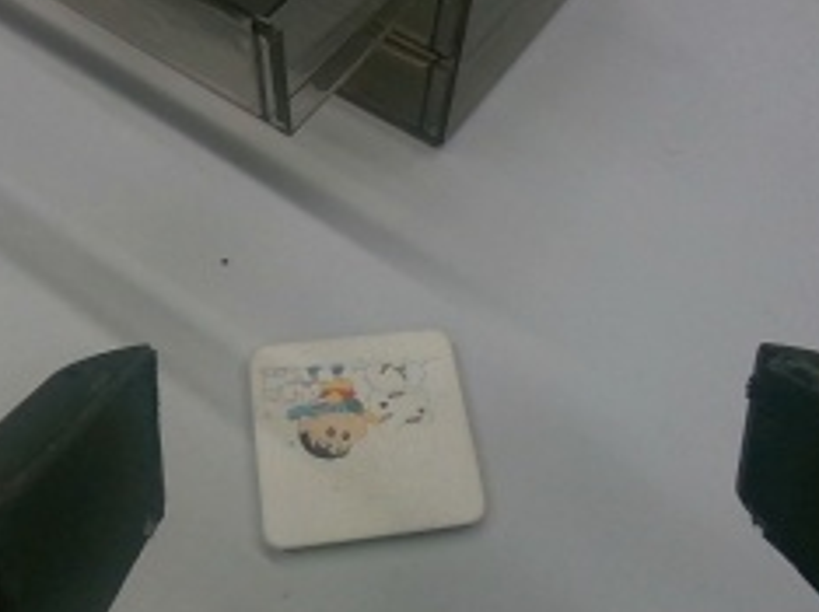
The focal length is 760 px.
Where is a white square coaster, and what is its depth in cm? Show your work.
Position in the image: (369, 466)
Opposite edges: (258, 449), (467, 426)
Size in pixels = √((467 − 258)² + (449 − 426)²) = 210 px
Actual size ≈ 5.7 cm
Distance = focal length × actual size ÷ size in pixels = 760 × 5.7 ÷ 210 = 20.6 cm
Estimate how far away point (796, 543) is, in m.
0.083
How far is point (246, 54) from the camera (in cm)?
15.5
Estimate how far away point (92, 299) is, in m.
0.223
